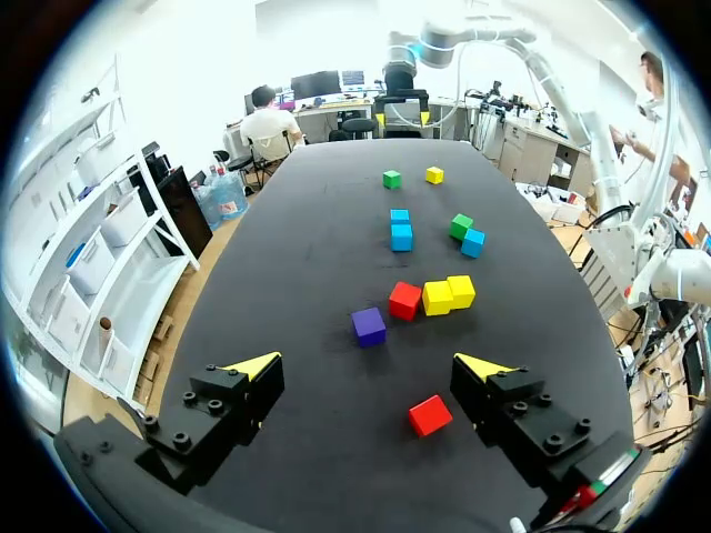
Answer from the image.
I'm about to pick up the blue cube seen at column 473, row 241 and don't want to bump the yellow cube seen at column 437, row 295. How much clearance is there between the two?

~9.2 centimeters

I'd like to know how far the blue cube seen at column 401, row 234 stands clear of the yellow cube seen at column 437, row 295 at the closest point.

~8.8 centimeters

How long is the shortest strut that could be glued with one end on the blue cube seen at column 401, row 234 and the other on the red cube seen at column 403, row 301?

~8.7 centimeters

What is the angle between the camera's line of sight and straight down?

~44 deg

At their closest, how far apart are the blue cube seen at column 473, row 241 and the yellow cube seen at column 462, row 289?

~7.3 centimeters

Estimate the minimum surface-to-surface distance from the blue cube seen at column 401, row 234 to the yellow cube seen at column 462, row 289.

~8.9 centimeters

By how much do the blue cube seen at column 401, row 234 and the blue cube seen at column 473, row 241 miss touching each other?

~7.7 centimeters

